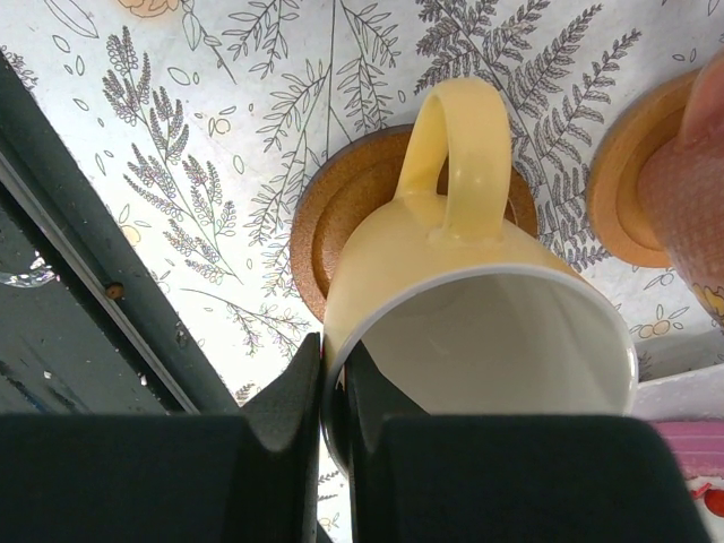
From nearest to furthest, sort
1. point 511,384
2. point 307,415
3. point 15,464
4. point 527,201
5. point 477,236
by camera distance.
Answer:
point 15,464, point 307,415, point 477,236, point 511,384, point 527,201

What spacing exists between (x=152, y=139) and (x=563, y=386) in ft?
0.58

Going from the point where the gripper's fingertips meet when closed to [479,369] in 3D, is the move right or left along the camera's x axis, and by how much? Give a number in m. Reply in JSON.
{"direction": "right", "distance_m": 0.049}

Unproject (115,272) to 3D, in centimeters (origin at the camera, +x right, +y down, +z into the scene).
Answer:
(-11.8, 0.0, 22.8)

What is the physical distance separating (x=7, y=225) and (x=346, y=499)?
251 millimetres

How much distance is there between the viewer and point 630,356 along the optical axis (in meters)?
0.13

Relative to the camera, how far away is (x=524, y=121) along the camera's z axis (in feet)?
0.66

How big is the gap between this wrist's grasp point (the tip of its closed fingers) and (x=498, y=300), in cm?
6.3

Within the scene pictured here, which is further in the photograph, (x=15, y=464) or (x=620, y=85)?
(x=620, y=85)

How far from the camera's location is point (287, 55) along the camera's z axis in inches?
7.15

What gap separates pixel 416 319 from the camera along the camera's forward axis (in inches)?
7.24

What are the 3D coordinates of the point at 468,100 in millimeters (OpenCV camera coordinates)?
(23, -37, 107)

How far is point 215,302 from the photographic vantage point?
23.4cm

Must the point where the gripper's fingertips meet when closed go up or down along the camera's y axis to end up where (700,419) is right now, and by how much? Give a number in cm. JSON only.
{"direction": "down", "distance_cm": 6.6}

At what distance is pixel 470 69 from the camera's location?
0.622 feet

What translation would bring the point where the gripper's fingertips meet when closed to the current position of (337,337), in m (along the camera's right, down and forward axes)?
(0.002, -0.004, -0.030)

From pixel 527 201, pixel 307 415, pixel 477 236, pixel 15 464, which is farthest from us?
pixel 527 201

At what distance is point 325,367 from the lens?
116mm

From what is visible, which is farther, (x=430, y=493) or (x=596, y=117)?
(x=596, y=117)

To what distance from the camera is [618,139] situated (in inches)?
7.98

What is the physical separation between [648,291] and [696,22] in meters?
0.12

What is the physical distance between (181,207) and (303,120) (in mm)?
65

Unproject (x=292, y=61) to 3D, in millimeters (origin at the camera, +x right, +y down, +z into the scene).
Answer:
(-26, -79, 183)

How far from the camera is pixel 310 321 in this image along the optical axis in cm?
24.3

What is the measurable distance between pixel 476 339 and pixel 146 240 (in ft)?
0.49

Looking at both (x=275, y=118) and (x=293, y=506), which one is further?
(x=275, y=118)

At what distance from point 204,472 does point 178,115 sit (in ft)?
0.61
